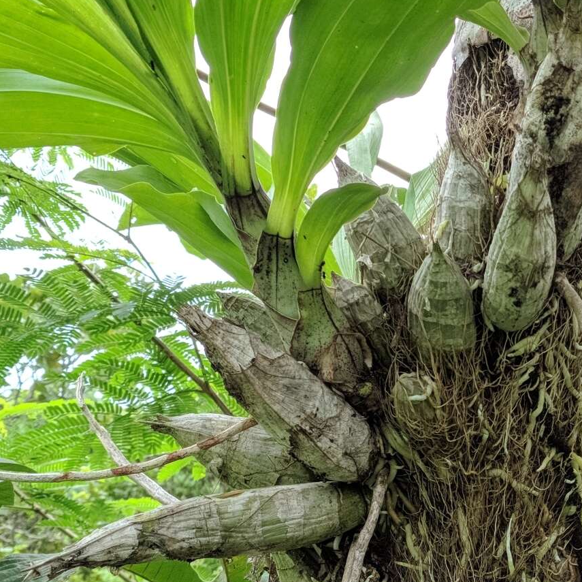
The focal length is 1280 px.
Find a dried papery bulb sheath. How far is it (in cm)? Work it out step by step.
Location: (213, 528)
Edge pixels: (21, 561), (364, 500)
Size in pixels = √((364 − 21)² + (561 − 500)²) = 348 px
Physical size ≈ 15.2 cm
Depth = focal length × physical size ÷ size in pixels = 1280 × 15.2 ÷ 348 = 55.9 cm
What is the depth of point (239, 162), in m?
0.562
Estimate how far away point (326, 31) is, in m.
0.529
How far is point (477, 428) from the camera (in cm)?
60.6
